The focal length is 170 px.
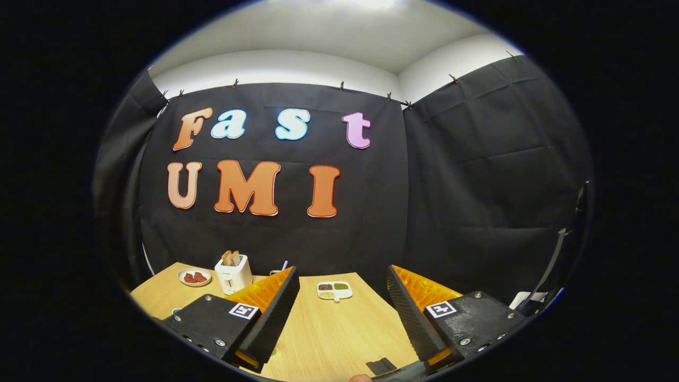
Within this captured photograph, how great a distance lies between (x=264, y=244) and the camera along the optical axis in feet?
2.476

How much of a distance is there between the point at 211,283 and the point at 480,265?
1.165 m

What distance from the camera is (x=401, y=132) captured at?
103.2 cm

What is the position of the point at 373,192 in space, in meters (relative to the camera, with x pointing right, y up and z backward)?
(0.164, 0.034, -0.933)

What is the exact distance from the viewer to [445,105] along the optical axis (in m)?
0.702

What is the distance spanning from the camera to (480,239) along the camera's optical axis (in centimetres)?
53.2

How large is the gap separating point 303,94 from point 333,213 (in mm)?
842

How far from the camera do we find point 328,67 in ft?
3.673

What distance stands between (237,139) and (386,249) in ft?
3.503

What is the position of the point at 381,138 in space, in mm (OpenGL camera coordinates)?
(229, 416, -986)

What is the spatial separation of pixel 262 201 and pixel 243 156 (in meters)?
0.284

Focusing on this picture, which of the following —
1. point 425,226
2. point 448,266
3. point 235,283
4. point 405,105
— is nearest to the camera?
point 235,283

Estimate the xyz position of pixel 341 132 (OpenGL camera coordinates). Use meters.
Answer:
(-0.009, 0.416, -0.912)

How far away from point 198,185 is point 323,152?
2.331ft

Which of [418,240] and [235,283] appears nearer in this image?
[235,283]

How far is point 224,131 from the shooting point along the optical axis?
0.727m

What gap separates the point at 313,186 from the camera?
839 millimetres

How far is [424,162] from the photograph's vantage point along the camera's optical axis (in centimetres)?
90.2

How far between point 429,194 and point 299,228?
70.0 centimetres

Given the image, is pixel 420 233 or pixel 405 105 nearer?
pixel 420 233

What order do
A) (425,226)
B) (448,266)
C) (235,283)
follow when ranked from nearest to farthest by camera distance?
(235,283)
(448,266)
(425,226)

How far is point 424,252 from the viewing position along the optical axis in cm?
82.2

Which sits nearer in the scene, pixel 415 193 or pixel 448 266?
pixel 448 266
